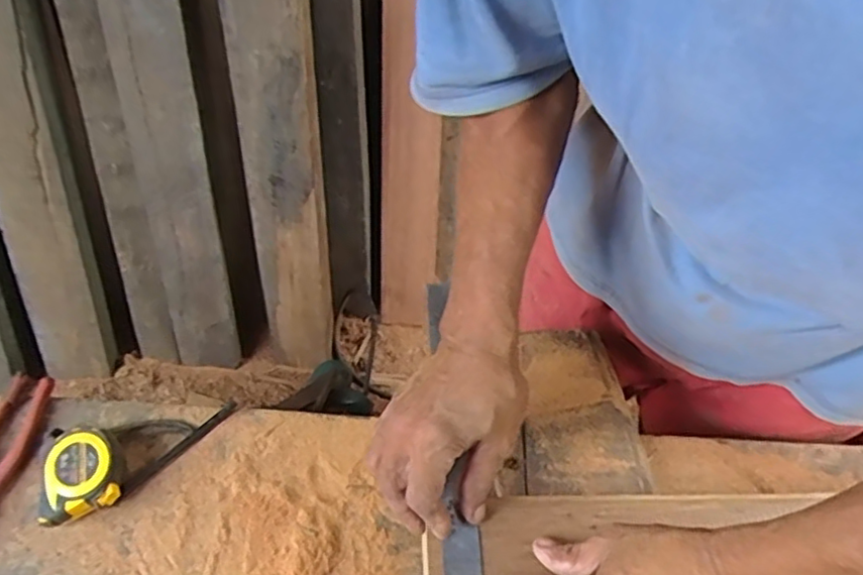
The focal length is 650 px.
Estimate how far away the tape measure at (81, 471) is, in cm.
55.1
